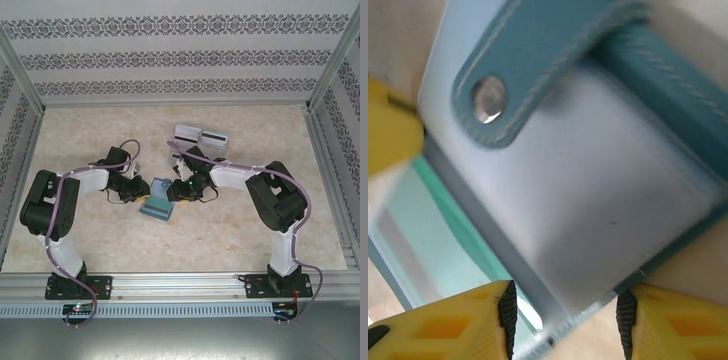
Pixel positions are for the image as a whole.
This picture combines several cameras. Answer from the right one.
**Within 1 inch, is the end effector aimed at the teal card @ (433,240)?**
Nope.

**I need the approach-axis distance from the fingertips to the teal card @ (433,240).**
0.035 metres.

